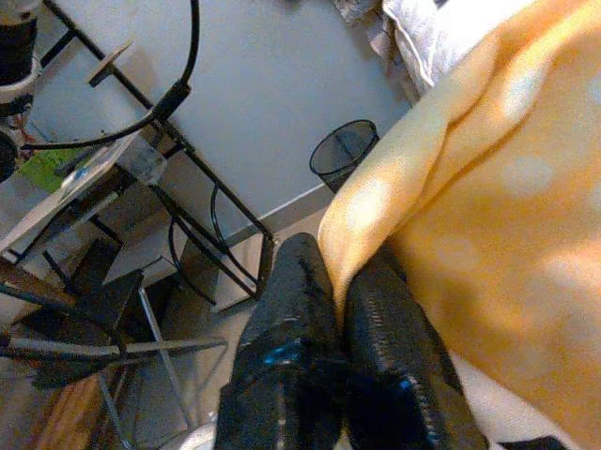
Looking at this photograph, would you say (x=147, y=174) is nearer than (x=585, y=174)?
No

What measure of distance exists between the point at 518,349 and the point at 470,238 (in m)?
0.027

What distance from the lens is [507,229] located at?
86 mm

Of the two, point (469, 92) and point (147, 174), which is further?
point (147, 174)

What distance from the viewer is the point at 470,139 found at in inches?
3.08

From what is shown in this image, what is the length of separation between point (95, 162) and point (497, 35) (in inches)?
41.47

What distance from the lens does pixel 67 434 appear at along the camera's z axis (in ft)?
3.379

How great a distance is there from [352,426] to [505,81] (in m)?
0.074

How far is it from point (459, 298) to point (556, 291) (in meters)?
0.020

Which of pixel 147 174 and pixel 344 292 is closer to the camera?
pixel 344 292

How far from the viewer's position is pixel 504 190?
8.3cm

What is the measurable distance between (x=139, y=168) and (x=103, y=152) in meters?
0.114

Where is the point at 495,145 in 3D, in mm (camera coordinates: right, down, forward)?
(43, -17, 82)

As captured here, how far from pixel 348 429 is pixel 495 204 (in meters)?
0.057

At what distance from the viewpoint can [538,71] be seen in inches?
3.04

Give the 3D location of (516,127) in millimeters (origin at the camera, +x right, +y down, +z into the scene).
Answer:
(47, -20, 81)

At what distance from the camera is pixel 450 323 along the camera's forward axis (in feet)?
0.289

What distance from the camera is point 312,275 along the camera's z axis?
0.068m

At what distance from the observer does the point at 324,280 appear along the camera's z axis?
69 mm

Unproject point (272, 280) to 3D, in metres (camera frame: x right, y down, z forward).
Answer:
(-0.005, 0.011, 0.069)

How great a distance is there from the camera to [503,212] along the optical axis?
85mm
